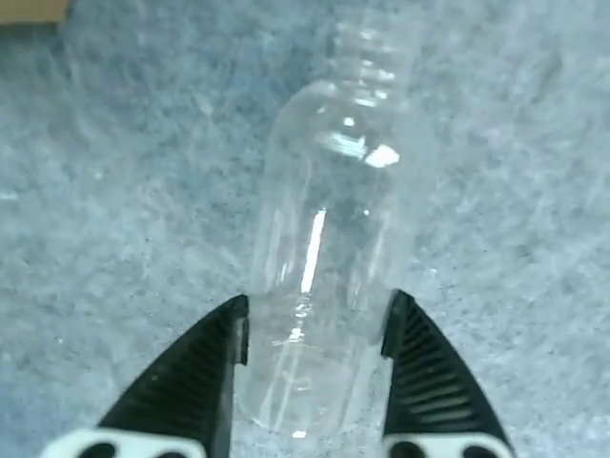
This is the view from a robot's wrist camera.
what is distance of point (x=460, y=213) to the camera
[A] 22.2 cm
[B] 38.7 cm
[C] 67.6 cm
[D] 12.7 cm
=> [D]
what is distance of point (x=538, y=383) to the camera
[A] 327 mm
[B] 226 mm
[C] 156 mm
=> [C]
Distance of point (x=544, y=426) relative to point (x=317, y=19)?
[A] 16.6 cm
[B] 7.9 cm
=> [A]
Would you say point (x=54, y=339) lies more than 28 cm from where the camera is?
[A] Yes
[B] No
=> [B]
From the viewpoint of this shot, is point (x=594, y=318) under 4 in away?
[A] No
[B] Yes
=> [A]
